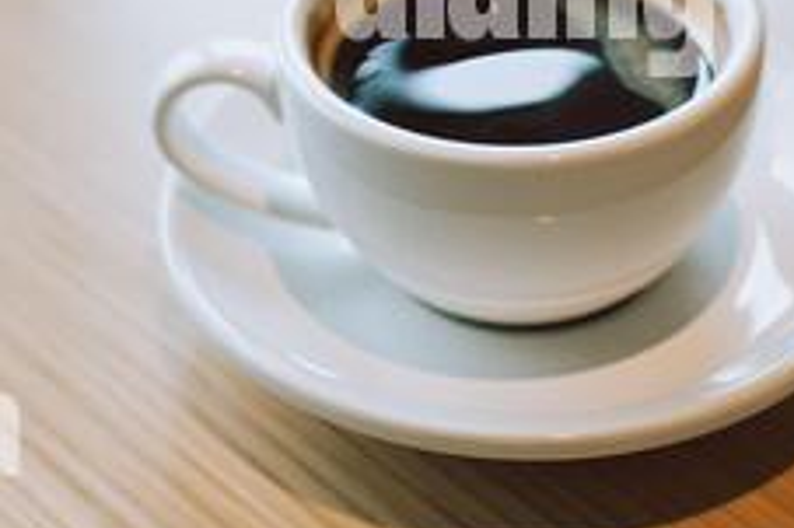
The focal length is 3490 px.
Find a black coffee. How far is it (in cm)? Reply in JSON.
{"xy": [519, 64], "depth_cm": 70.0}
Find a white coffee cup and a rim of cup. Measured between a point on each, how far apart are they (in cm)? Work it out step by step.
White coffee cup: pixel (484, 190), depth ≈ 66.5 cm
Rim of cup: pixel (533, 155), depth ≈ 66.3 cm
Offset across the image ≈ 1.1 cm
Depth offset = 66.5 − 66.3 = 0.2 cm
Distance = √(offset across the image² + depth offset²) = √(1.1² + 0.2²) = 1.1 cm
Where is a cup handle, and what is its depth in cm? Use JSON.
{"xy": [218, 155], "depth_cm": 72.6}
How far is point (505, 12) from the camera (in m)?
0.721
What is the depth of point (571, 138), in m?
0.680
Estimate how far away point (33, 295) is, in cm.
73.9
